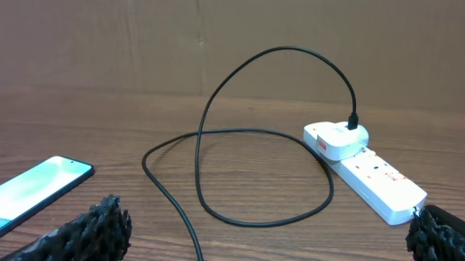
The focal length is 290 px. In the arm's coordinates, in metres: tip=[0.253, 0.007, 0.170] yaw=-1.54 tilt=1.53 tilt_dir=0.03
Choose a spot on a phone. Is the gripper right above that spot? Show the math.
Phone: at (38, 186)
Where the gripper would land: below the image
Offset right in the image ≈ -0.282 m
Offset up in the image ≈ 0.200 m
Image right, in the arm's axes = (cos(yaw), sin(yaw)) = (cos(-1.54), sin(-1.54)) = (0.031, -1.000)
Image up, in the arm's axes = (-sin(yaw), cos(yaw)) = (1.000, 0.031)
Move = offset right * image right + offset up * image up = -0.282 * (0.031, -1.000) + 0.200 * (1.000, 0.031) = (0.191, 0.288) m
New position = tip + move = (0.253, 0.007) + (0.191, 0.288) = (0.444, 0.295) m
Distance to move = sqrt(0.191^2 + 0.288^2) = 0.346 m
Lined up (within 0.02 m)? 0.346 >= 0.02, so no
